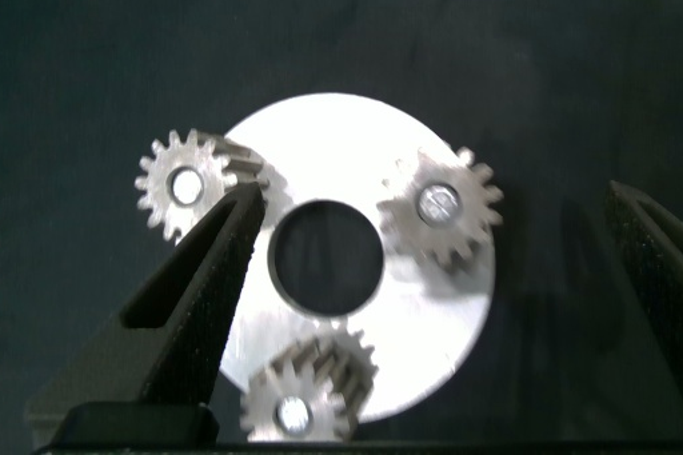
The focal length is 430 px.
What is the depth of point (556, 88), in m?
0.170
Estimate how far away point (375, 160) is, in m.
0.171
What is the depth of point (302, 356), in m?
0.165
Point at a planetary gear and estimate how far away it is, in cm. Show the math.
Location: (311, 388)
Endpoints: (250, 386), (371, 386)
Size in the image = 371 − 250 = 121 px
True size ≈ 4.7 cm
Depth = focal length × true size / size in the image = 430 × 4.7 / 121 = 16.7 cm
